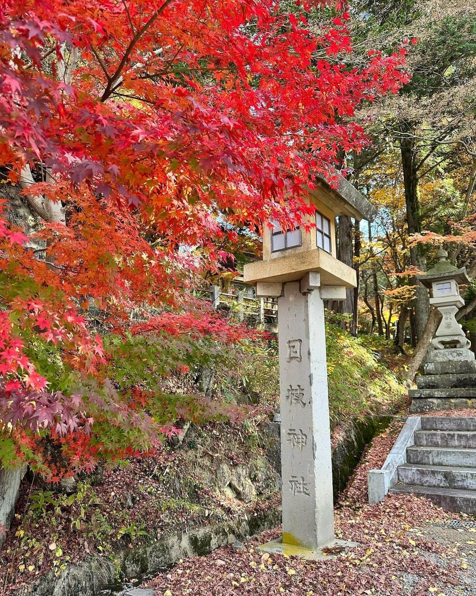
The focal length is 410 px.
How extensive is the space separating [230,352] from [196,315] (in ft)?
2.23

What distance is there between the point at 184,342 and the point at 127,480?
2.36 meters

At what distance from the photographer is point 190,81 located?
10.1 ft

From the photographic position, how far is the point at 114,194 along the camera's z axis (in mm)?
3045

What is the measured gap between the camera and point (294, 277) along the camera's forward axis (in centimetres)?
479

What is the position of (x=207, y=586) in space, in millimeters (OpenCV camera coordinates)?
(-285, 2680, 3771)

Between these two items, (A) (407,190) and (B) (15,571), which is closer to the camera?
(B) (15,571)

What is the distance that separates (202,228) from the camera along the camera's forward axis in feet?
13.5

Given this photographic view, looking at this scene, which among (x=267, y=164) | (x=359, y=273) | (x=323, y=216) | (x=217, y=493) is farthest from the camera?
(x=359, y=273)

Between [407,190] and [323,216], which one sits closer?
[323,216]

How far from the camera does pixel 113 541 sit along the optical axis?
4.90 m

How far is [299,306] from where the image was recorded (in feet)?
15.7

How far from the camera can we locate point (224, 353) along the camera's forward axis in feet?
17.7

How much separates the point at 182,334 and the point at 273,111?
271cm

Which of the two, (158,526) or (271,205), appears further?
(158,526)

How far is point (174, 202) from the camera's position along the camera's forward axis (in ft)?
11.9

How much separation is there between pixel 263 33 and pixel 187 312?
3.46 m

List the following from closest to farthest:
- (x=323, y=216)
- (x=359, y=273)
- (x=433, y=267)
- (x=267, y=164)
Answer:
(x=267, y=164)
(x=323, y=216)
(x=433, y=267)
(x=359, y=273)

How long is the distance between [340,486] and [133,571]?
3.68 meters

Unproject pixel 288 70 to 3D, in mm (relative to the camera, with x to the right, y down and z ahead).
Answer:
(485, -2185, 3904)

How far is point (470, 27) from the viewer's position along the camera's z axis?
1022 cm

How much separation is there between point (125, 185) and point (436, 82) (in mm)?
11922

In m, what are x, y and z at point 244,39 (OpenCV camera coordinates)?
(0.06, -2.23, 3.50)
